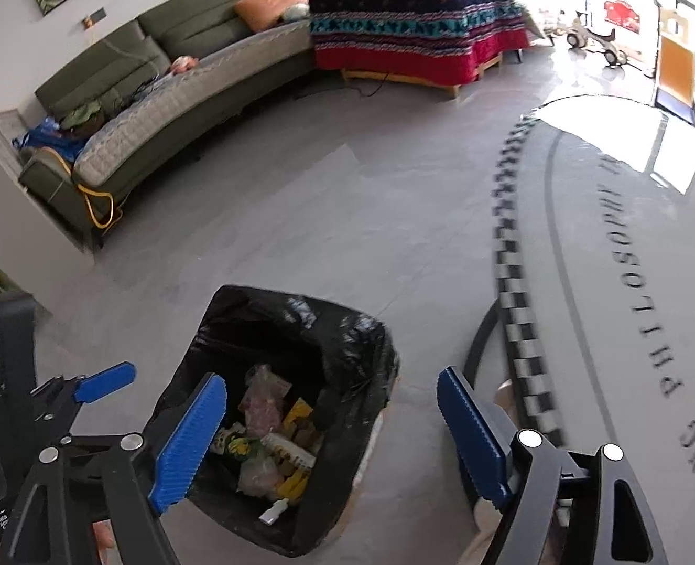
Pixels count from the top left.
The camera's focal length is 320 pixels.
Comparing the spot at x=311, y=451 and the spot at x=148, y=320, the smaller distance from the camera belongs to the spot at x=311, y=451.
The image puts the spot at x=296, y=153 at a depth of one hundred twenty-one centimetres.
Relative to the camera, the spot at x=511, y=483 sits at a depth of six centimetres.
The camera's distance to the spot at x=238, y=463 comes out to forty-nine centimetres.
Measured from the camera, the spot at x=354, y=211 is ninety-three centimetres away.
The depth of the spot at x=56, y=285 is one hundred three centimetres.
